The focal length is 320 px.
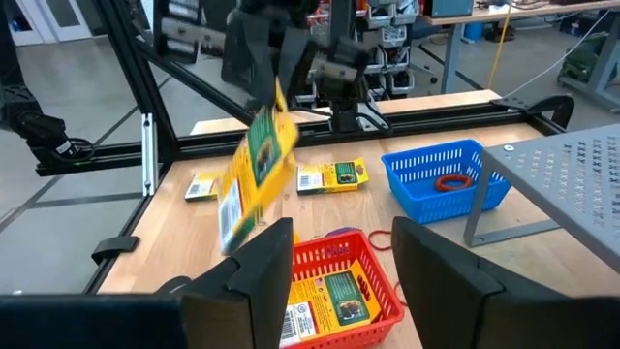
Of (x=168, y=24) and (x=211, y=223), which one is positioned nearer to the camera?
(x=168, y=24)

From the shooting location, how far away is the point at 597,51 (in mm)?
2398

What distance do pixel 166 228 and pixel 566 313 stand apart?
508 mm

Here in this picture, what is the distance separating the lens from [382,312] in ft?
1.006

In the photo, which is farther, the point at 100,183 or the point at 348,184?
the point at 100,183

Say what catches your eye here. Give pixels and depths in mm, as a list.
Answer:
- yellow packet (254,170): 202 mm

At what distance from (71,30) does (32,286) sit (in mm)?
4783

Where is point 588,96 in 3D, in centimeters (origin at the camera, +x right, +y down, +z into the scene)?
(223.2, -63.8, 249.8)

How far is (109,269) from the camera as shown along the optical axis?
1.372ft

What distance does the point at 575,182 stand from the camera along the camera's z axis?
264 millimetres

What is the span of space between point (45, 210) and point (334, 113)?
2189 mm

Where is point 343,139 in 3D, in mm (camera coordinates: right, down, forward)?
(64, -74, 632)

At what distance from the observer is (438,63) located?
3.285 meters

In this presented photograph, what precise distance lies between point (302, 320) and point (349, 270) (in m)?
0.079

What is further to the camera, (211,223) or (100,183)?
(100,183)

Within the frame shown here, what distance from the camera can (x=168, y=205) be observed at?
524 mm

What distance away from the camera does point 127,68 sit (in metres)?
0.526

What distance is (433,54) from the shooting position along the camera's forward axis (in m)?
3.386
